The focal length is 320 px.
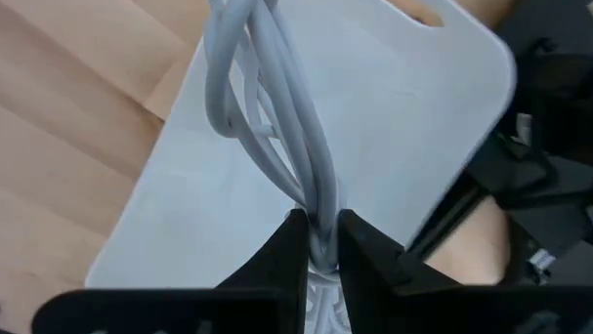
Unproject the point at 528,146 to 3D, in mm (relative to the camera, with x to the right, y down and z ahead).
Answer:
(165, -15, 224)

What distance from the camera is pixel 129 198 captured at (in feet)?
0.682

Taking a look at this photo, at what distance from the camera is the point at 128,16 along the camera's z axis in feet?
0.566

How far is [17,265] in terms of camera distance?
20.8 cm

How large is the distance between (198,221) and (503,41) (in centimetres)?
23.1

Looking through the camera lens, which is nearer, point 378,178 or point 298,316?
point 298,316

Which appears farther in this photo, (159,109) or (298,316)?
(159,109)

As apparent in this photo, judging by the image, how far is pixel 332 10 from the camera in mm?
190

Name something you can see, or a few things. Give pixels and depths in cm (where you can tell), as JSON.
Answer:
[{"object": "white-grey cable", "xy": [267, 105]}, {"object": "white tray", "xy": [394, 136], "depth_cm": 22.2}]

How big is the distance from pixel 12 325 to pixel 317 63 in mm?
280

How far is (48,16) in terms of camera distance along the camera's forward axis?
165mm

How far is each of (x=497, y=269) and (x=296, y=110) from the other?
0.309 meters

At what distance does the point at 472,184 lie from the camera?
0.246 metres

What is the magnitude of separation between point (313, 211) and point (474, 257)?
0.256 metres

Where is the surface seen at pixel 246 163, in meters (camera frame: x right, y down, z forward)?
(-0.033, -0.002, 0.208)

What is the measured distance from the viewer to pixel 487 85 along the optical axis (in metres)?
0.202

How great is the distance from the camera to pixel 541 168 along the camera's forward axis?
23.9 centimetres

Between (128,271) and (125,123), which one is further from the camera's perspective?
(128,271)
